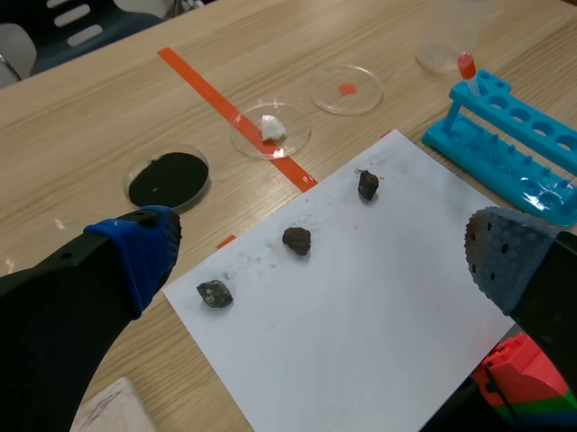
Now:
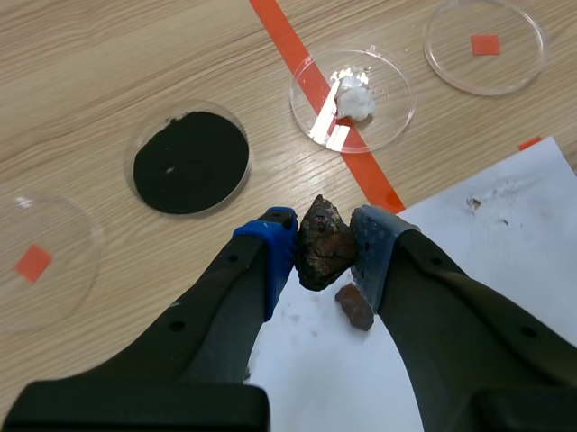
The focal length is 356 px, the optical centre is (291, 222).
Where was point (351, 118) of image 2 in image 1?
[271, 139]
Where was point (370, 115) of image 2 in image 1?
[284, 135]
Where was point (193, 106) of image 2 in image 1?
[165, 151]
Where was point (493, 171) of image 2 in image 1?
[367, 152]
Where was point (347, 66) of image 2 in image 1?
[263, 113]
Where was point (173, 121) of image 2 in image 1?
[153, 161]
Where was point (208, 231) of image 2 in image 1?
[188, 220]
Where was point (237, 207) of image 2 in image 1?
[206, 202]
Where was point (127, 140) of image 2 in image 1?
[121, 178]
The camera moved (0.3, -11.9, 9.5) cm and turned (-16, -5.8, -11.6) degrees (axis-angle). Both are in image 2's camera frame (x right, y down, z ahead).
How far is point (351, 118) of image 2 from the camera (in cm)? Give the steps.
Match in image 1: (271, 139)
Lens distortion: small
With the camera's turn undone = (271, 139) rotated by (16, 5.8, 11.6) degrees = (337, 25)
Disparity in y = 25 - 118 = -93 px
Pixels from centre = 25 - 222 = -197 px
Depth = (focal length * move down - pixels from centre * move ahead) / disparity = (356 * (-11.9) - (-197) * 9.5) / (-93) = (-4236.4 - (-1871.5)) / (-93) = -2364.9 / (-93) = 25.4 cm
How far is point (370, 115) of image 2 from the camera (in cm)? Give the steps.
Match in image 1: (284, 135)
Lens distortion: small
With the camera's turn undone = (284, 135) rotated by (16, 5.8, 11.6) degrees = (352, 23)
Disparity in y = 23 - 115 = -92 px
Pixels from centre = 23 - 222 = -199 px
Depth = (focal length * move down - pixels from centre * move ahead) / disparity = (356 * (-11.9) - (-199) * 9.5) / (-92) = (-4236.4 - (-1890.5)) / (-92) = -2345.9 / (-92) = 25.5 cm
